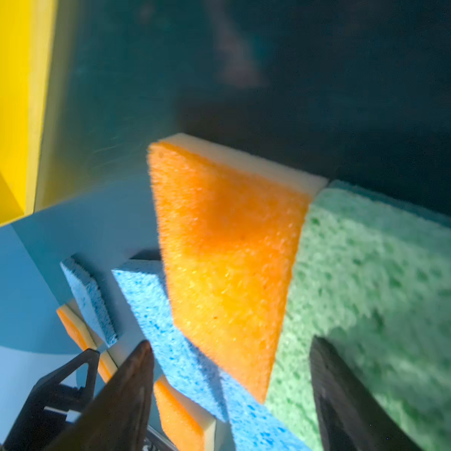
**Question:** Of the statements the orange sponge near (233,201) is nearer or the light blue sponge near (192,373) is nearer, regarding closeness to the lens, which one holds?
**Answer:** The orange sponge is nearer

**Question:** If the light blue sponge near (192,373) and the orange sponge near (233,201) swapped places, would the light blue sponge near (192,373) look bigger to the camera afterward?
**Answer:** Yes

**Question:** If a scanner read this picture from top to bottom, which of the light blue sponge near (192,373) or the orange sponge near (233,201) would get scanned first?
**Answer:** The orange sponge

